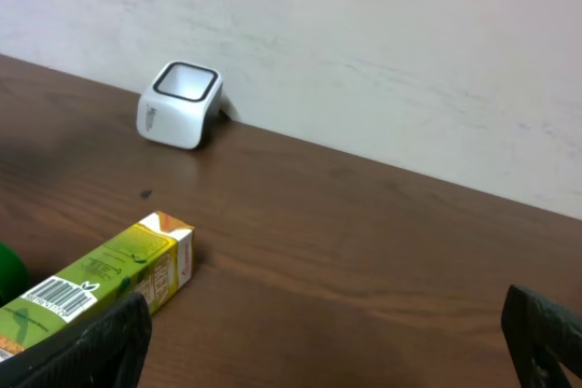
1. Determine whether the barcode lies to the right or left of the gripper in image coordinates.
left
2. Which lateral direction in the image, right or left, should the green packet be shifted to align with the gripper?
right
